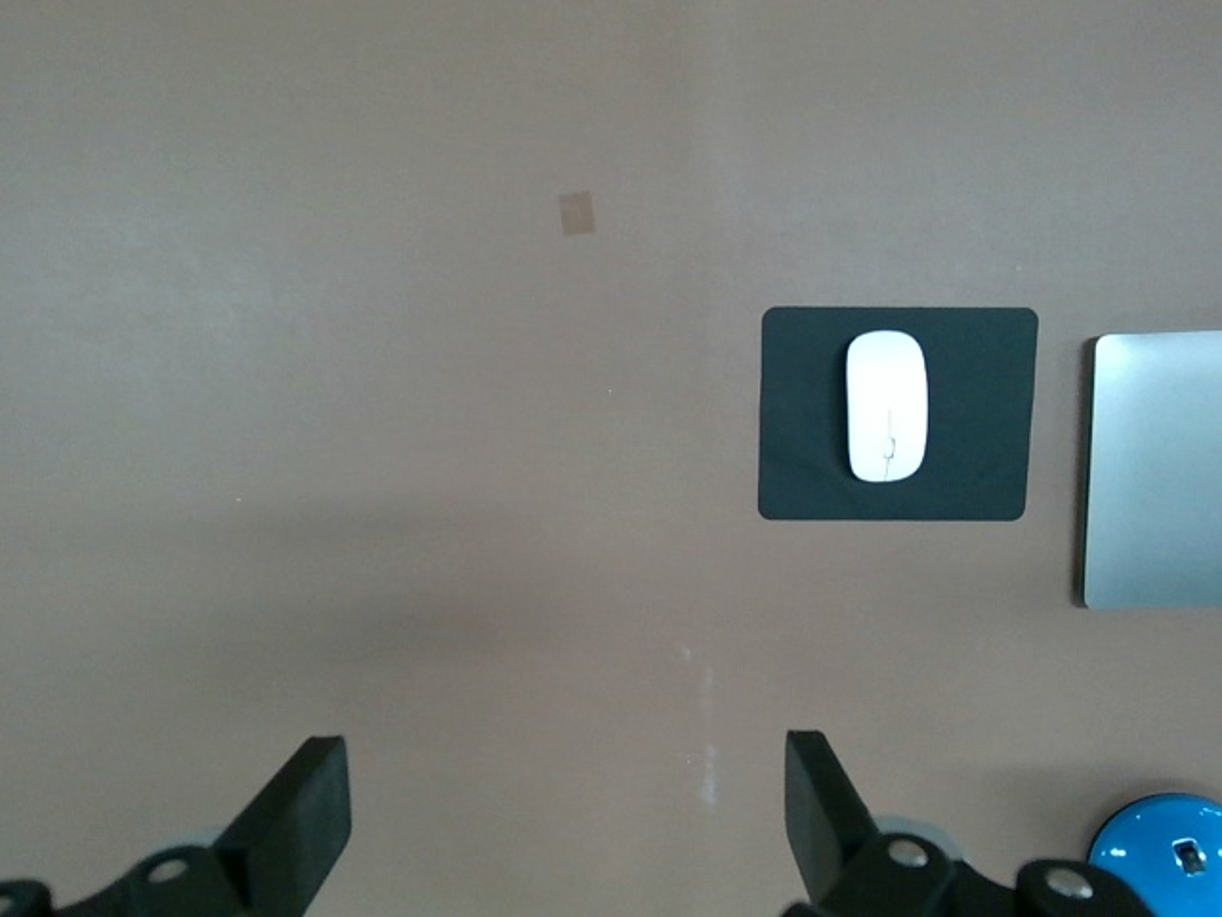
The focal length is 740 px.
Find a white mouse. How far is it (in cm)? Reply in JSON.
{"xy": [884, 367], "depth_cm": 55.2}
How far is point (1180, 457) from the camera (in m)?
0.558
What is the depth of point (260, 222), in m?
0.550
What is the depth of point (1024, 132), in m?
0.529
